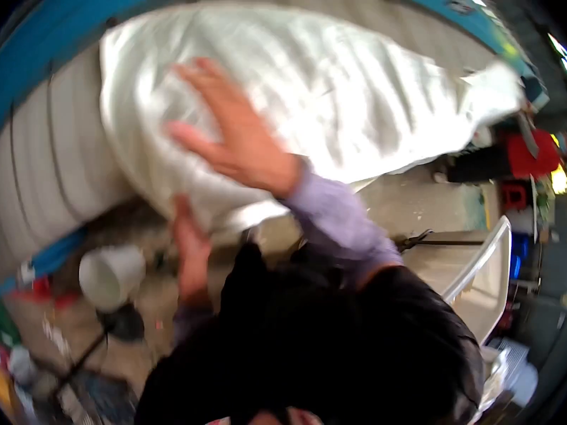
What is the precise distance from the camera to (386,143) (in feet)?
1.235

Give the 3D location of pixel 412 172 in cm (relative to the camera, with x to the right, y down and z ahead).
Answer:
(101.4, -31.9, 146.8)

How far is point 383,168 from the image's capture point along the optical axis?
406 millimetres

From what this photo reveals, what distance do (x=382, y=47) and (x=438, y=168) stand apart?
5.440ft

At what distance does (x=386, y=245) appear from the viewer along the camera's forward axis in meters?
0.287

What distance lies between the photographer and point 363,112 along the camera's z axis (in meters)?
0.337

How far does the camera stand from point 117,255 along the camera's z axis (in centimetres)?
70.8

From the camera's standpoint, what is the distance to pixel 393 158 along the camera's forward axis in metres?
0.400

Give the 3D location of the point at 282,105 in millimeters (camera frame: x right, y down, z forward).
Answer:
(0, -158, 294)

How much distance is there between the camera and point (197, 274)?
0.326 metres

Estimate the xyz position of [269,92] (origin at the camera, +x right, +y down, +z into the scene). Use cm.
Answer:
(-1.8, -17.2, 27.6)

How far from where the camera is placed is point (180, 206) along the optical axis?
0.949ft

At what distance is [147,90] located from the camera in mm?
223

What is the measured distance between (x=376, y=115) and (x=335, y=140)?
96mm
